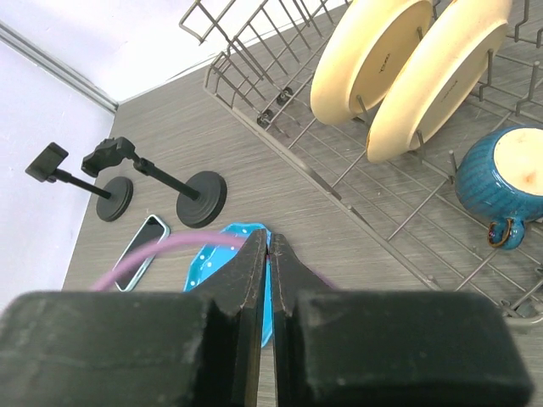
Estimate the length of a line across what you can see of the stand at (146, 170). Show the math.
Physical span ≈ 22.2 cm
Endpoints: (98, 145), (222, 209)
Apparent span = √((222 − 98)² + (209 − 145)²) = 140 px
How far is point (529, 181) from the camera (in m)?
0.263
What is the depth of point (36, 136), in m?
0.823
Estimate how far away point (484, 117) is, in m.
0.415
